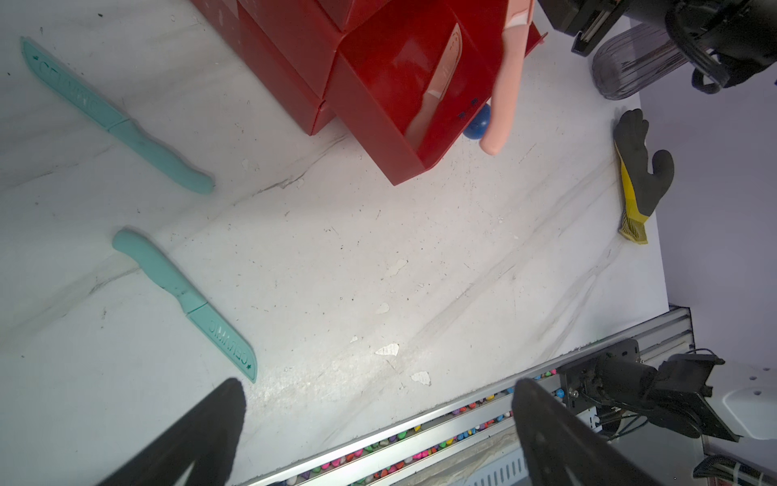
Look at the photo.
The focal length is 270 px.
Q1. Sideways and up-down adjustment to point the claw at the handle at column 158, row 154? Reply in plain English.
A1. 20.4 cm to the left and 4.1 cm up, then it's aligned.

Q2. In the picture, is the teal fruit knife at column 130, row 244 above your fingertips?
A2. Yes.

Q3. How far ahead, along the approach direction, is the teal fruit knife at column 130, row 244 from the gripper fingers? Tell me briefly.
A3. Close to 14.5 cm.

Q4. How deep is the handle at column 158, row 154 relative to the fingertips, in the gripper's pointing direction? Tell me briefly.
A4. Roughly 19.2 cm.

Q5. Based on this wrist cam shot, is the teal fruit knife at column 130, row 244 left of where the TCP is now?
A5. Yes

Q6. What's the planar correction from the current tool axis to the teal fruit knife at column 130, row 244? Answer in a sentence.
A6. The sideways and vertical offset from the gripper's axis to the teal fruit knife at column 130, row 244 is 21.6 cm to the left and 2.1 cm down.

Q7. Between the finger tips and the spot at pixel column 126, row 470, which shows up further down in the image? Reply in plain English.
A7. In the image, the spot at pixel column 126, row 470 appears further down.

